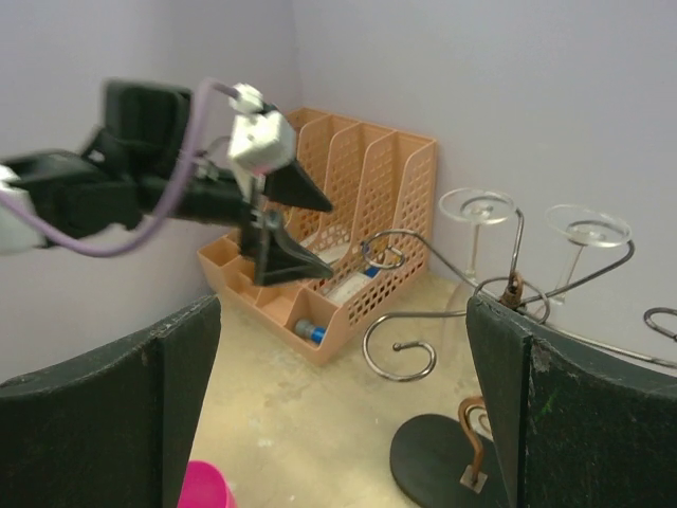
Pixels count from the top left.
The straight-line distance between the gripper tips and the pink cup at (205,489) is 37 cm.
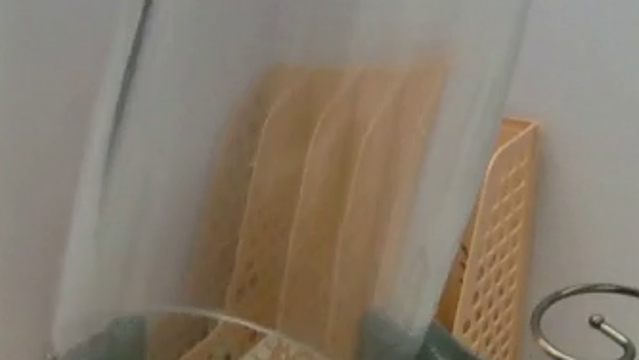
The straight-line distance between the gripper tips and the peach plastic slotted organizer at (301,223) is 4 cm.
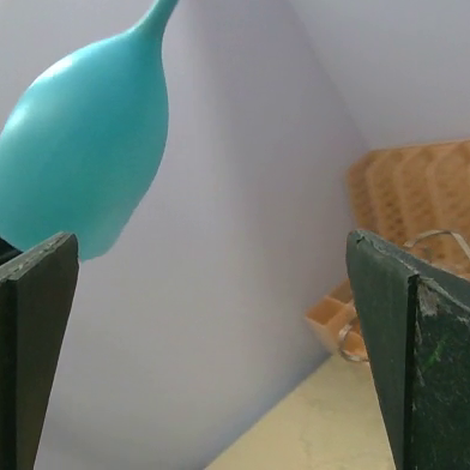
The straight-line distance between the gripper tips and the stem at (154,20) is 10 cm.
